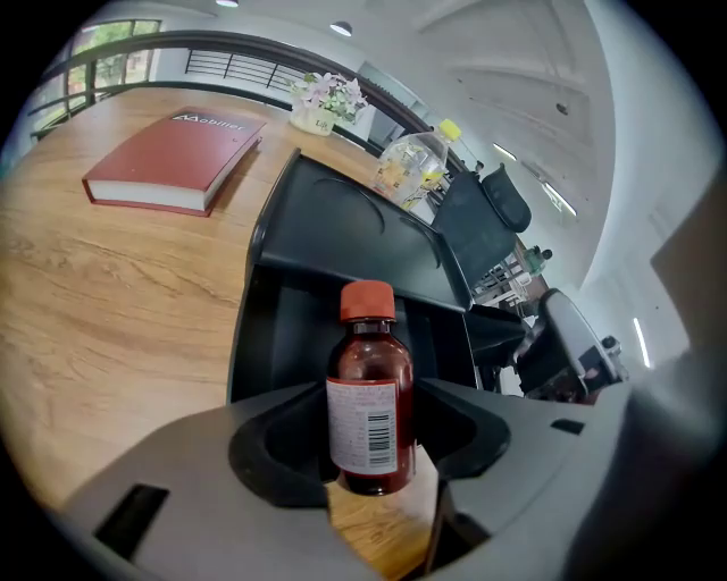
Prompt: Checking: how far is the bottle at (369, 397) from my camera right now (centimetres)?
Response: The depth is 6.7 cm.

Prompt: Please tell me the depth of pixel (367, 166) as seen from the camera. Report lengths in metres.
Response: It's about 0.456 m away.

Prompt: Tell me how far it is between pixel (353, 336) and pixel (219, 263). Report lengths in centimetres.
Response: I get 14.4 cm.

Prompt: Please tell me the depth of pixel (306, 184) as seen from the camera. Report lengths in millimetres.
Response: Around 134 mm.

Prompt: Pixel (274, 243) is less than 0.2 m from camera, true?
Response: yes

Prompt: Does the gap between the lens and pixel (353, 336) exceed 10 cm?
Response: no

